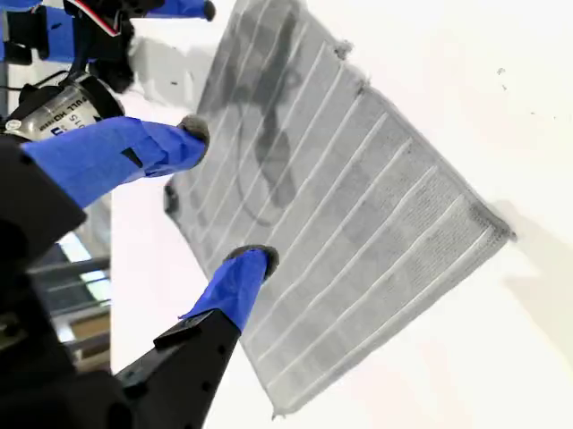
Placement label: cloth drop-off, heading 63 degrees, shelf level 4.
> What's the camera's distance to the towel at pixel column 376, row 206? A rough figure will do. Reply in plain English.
Around 29 centimeters.
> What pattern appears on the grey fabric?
Thin, pale parallel stripes
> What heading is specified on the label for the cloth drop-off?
63 degrees
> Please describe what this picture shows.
A robotic gripper with blue-covered, dark-tipped fingers is positioned over a grey striped cloth lying on a white surface.
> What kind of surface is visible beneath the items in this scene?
The items are on a plain white surface.
